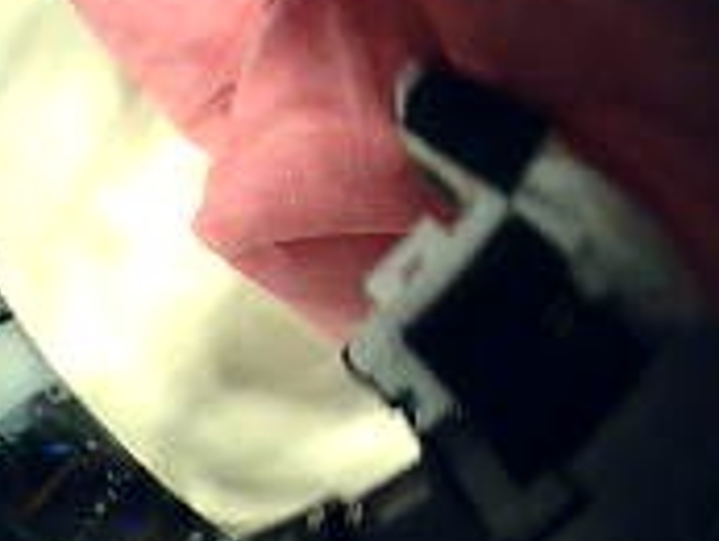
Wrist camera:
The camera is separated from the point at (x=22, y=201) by 14.8 cm.
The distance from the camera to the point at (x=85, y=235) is 16.2 cm.
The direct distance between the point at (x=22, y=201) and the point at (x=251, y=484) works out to 32.3 cm.
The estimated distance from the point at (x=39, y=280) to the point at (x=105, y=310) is 8.5 cm.
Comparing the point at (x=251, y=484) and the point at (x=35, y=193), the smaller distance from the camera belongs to the point at (x=35, y=193).
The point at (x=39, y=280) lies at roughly 17.4 cm from the camera.
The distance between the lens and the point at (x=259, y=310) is 18.2 cm.
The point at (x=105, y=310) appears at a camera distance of 18.3 cm.
